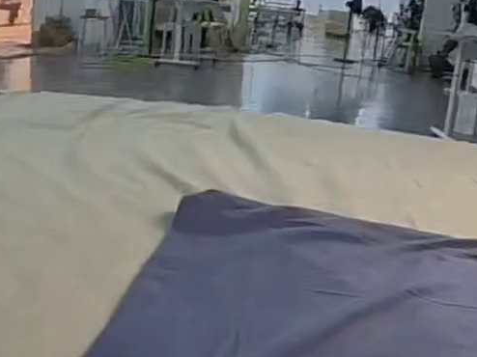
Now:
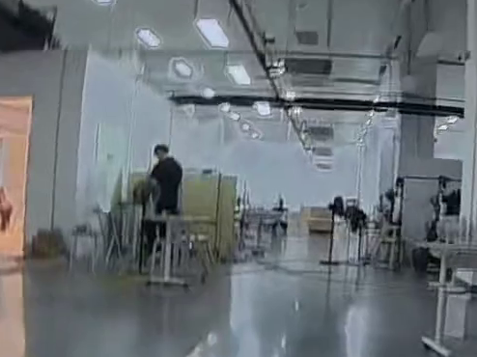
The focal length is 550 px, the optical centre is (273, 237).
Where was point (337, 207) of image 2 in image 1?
[356, 7]
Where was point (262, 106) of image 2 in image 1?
out of view
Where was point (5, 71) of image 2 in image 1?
out of view
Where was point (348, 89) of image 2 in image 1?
out of view
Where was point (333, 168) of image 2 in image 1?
out of view
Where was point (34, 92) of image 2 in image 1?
out of view
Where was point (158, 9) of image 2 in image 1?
out of view
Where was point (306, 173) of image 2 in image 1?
out of view
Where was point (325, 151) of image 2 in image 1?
out of view
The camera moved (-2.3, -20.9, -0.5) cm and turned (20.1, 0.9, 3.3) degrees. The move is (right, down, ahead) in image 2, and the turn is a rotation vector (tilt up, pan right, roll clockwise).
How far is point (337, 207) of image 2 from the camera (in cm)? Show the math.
Match in image 1: (356, 7)
Lens distortion: too large to triangulate
Estimated depth ≈ 760.4 cm
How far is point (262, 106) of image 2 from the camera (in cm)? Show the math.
Match in image 1: out of view, so can't triangulate
Estimated depth ≈ 794.8 cm
